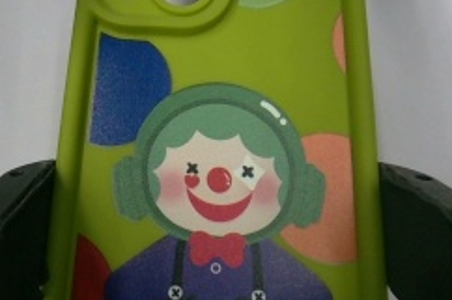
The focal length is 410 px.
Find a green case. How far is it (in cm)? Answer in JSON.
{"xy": [217, 250], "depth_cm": 7.9}
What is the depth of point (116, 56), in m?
0.090
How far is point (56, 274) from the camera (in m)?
0.078
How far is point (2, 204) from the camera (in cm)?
6.9
